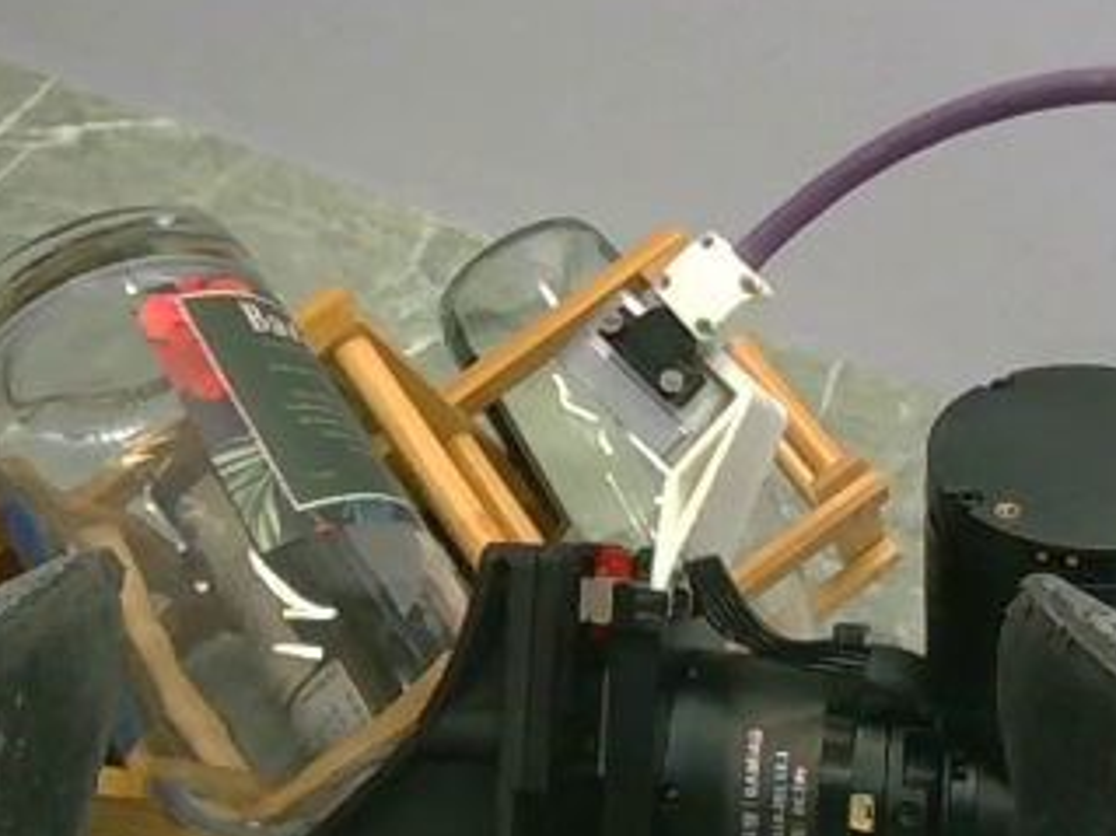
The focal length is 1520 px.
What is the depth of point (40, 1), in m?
0.83
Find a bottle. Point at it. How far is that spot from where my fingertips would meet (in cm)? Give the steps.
Where the fingertips would meet: pixel (556, 590), depth ≈ 14.9 cm
Bottle: pixel (162, 435), depth ≈ 36.4 cm
Forward = object depth - fingertip depth = 36.4 - 14.9 = 21.5 cm
Right of the fingertips ≈ -10.4 cm
Down from the fingertips ≈ -1.2 cm
Distance = sqrt(forward^2 + right^2 + down^2) = sqrt(21.5^2 + (-10.4)^2 + (-1.2)^2) = 23.9 cm
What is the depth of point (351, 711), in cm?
35.6
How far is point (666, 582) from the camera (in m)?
0.32
